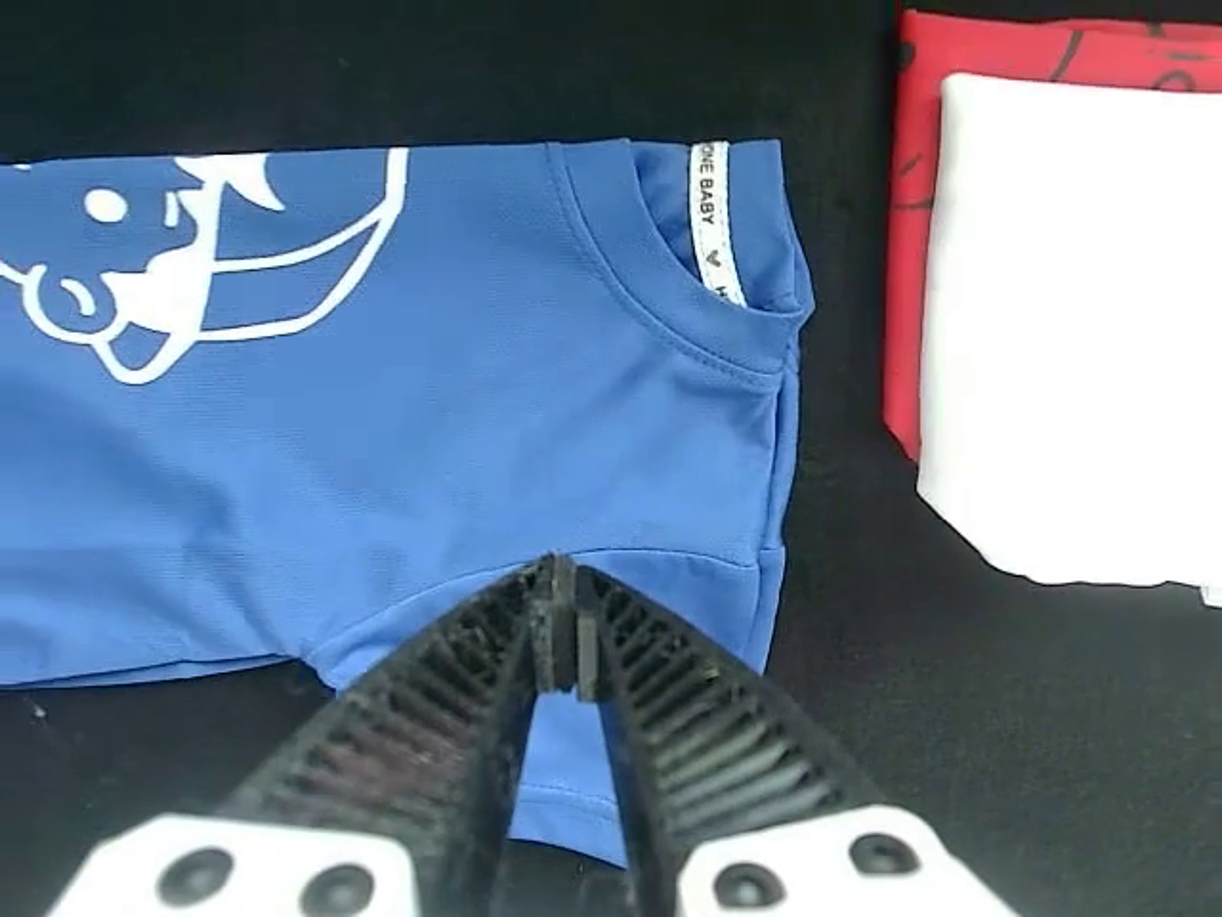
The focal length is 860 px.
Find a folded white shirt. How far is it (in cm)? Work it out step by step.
Location: (1070, 325)
Endpoints: (1067, 581), (1082, 86)
Size in pixels = sqrt((1082 - 1067)^2 + (581 - 86)^2) = 495 px
True size: about 14.5 cm
Depth = focal length * true size / size in pixels = 860 * 14.5 / 495 = 25.2 cm
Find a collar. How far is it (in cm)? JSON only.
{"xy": [743, 245], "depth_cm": 25.6}
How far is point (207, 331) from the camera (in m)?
0.260
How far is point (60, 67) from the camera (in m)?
0.275
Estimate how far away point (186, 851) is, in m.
0.076
